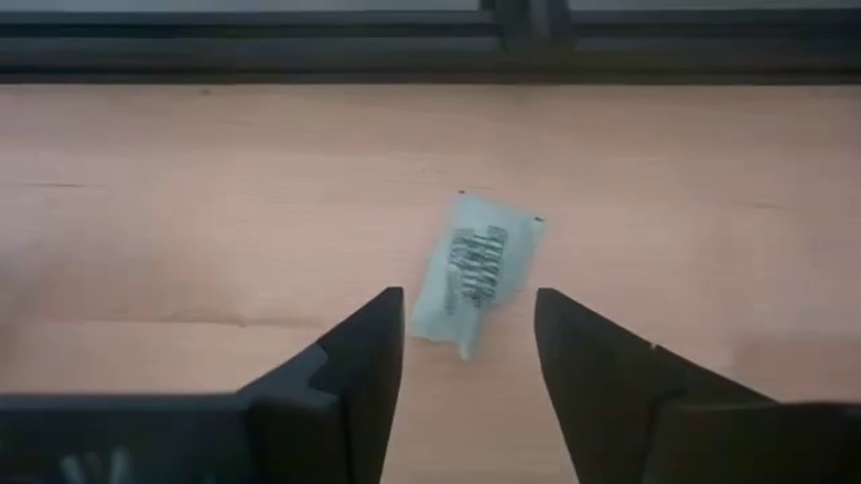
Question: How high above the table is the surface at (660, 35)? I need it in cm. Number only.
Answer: 1.7

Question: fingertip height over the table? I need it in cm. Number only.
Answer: 4.7

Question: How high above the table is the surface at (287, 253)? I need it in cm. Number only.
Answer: 0.0

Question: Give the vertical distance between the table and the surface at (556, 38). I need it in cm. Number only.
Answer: 2.2

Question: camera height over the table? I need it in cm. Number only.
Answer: 15.8

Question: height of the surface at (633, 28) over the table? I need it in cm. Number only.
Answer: 1.8

